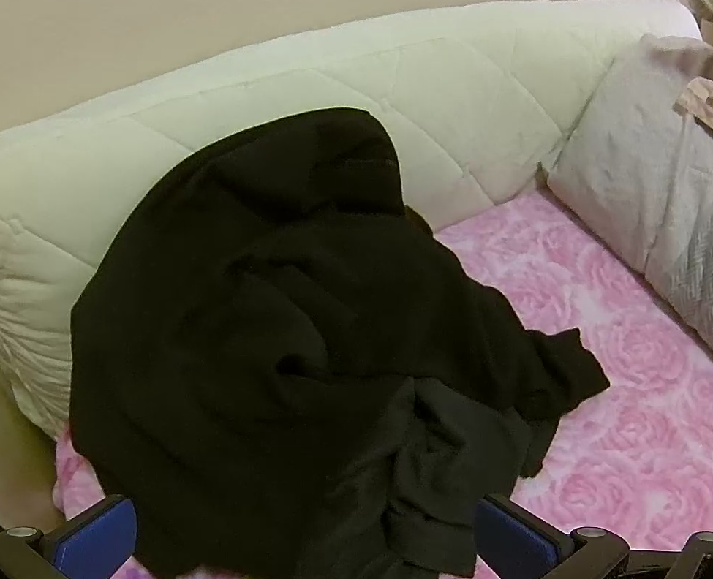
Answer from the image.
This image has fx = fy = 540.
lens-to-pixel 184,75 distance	0.761 m.
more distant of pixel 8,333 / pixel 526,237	Pixel 526,237.
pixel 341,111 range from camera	0.779 m.
